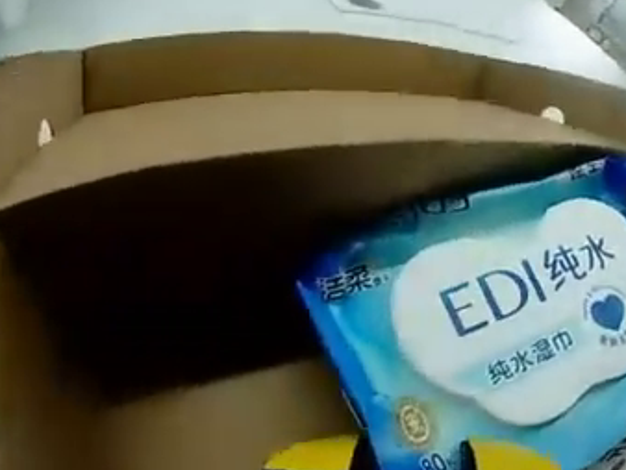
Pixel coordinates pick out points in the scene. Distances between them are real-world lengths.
If I drew a straight line from point (x=399, y=335) to point (x=400, y=378), how long would it be?
roughly 1.4 cm

What is the distance between the camera and point (x=399, y=335)?
roughly 11.8 cm

Q: distance between point (x=197, y=147) and point (x=488, y=134)?
roughly 9.7 cm

Point (x=139, y=404) is how far from the camera?
roughly 13.2 cm

How far is point (x=488, y=134) from where the picture was taken?
roughly 12.5 cm

So how far away from us is point (x=197, y=147) in this picture?
roughly 10.1 cm

Tell me how far into the scene point (x=400, y=378) sits, measured from the camera.
roughly 11.1 cm

Estimate depth: point (x=462, y=469).
roughly 9.4 cm

